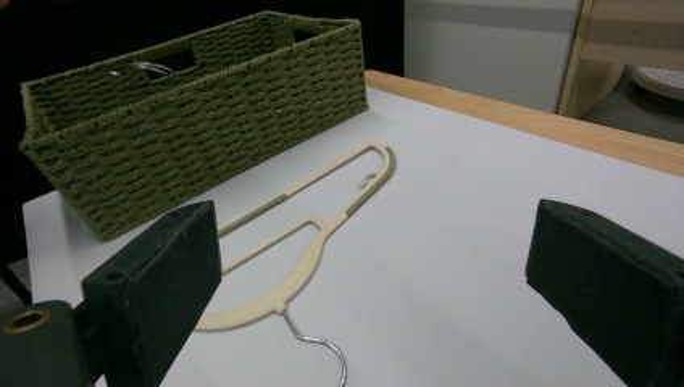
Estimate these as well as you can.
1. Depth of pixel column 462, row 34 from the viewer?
It's roughly 58.5 in from the lens.
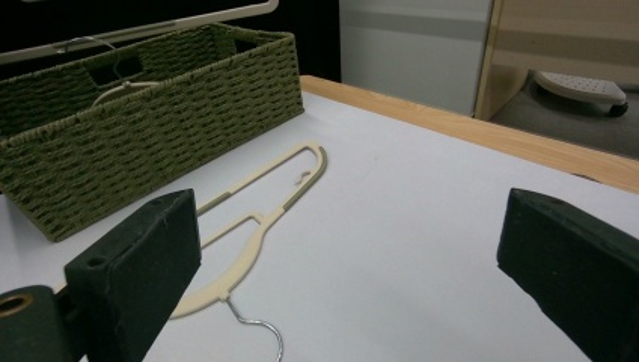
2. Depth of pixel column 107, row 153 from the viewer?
It's roughly 14.1 in from the lens.
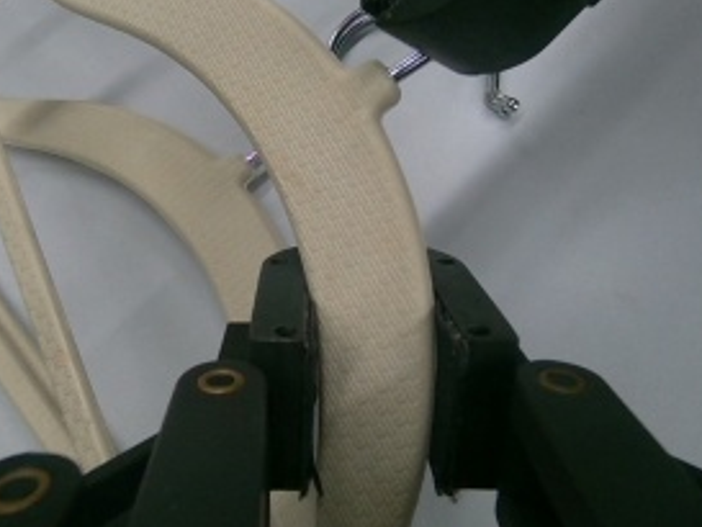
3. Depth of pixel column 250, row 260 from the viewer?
It's roughly 5.3 in from the lens.
